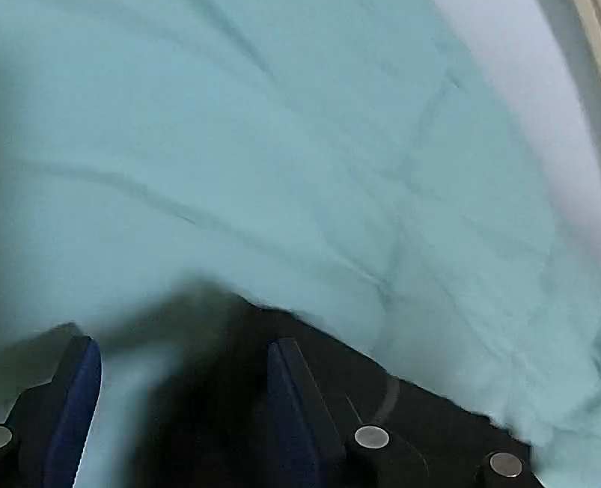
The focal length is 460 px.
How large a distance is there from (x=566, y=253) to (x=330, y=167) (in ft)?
2.177

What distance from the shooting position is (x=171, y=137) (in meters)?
0.186

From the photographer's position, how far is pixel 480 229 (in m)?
0.505

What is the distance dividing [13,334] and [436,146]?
16.20 inches

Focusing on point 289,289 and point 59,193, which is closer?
point 59,193

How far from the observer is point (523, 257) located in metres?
0.607

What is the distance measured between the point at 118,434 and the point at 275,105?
0.179 metres

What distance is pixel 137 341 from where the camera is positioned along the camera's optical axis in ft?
0.531

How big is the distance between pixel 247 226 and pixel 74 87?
0.098 metres

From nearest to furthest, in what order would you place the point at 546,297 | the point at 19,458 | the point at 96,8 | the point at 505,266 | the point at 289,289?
the point at 19,458 → the point at 96,8 → the point at 289,289 → the point at 505,266 → the point at 546,297

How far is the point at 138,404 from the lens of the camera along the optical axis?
157 mm

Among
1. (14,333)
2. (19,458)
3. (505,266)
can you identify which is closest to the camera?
(19,458)

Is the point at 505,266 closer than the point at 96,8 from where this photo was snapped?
No

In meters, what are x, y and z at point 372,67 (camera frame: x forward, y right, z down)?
(0.349, 0.062, -0.138)

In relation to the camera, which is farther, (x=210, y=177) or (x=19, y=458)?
(x=210, y=177)

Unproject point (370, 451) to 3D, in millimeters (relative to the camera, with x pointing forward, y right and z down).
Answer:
(77, 14, 37)

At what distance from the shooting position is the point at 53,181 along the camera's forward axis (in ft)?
0.477

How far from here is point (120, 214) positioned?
0.164 metres

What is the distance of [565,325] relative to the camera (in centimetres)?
72.7

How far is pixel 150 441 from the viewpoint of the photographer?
0.519 feet

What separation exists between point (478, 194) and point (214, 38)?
0.387 m

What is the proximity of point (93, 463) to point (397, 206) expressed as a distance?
26.4cm

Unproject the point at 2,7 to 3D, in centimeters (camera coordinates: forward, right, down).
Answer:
(13.4, -11.1, -9.4)
